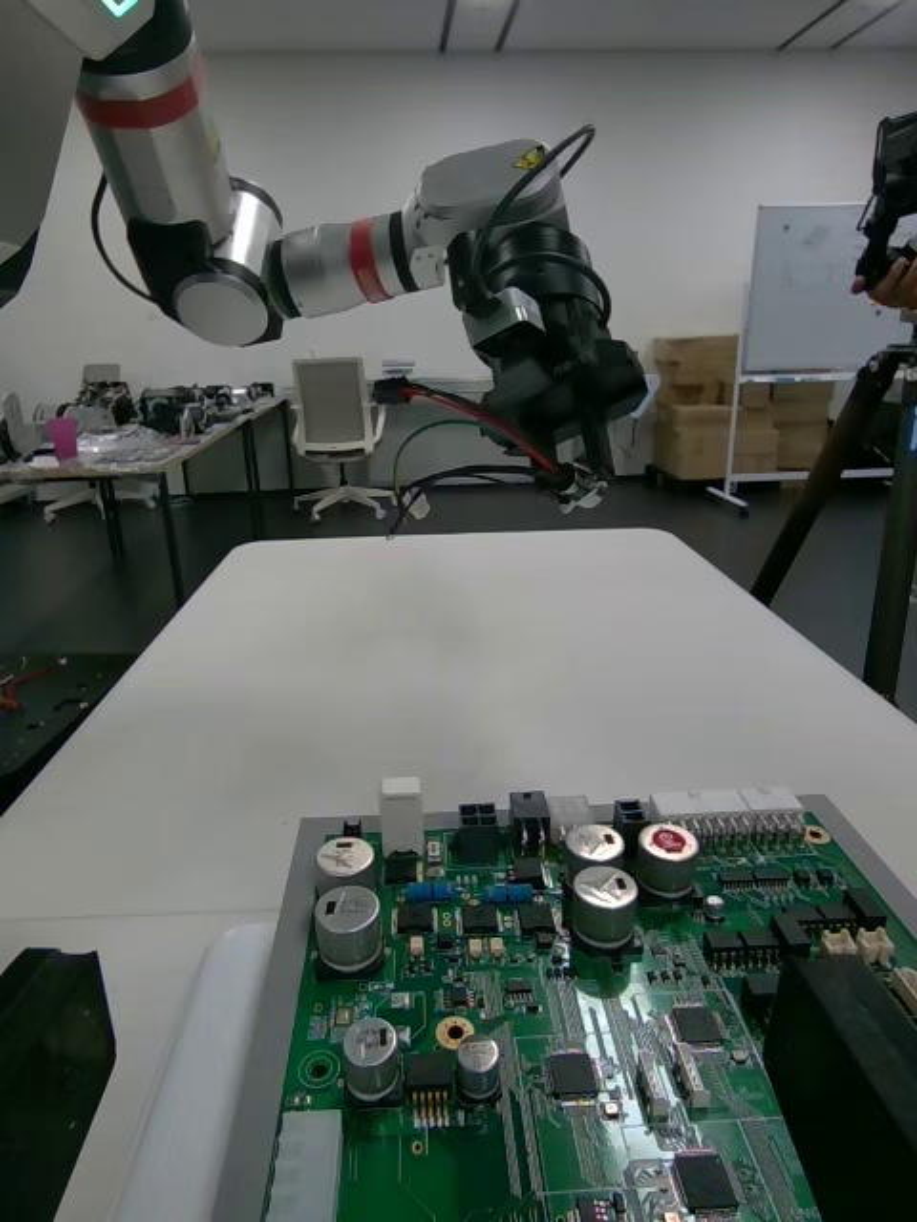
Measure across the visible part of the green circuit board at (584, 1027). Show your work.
Actual size ≈ 11.5 cm
Edge pixels: (295, 1027), (759, 1027)
Size in pixels = 759 - 295 = 464 px
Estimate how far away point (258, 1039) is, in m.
0.183
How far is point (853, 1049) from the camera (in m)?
0.080
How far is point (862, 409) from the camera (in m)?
1.070
